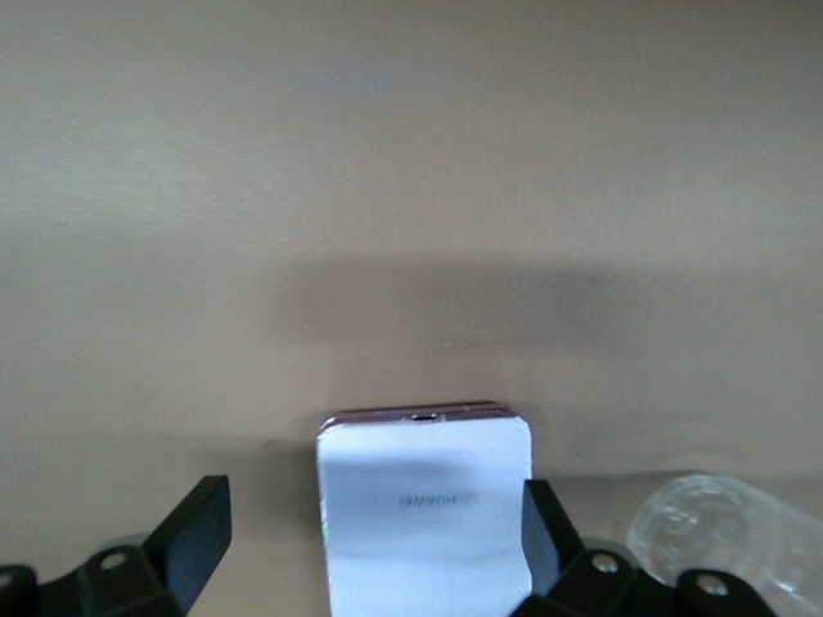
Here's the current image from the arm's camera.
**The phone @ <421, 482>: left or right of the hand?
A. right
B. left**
A.

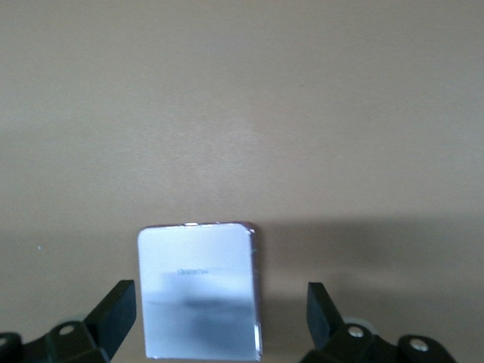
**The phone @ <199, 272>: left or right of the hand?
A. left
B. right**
A.

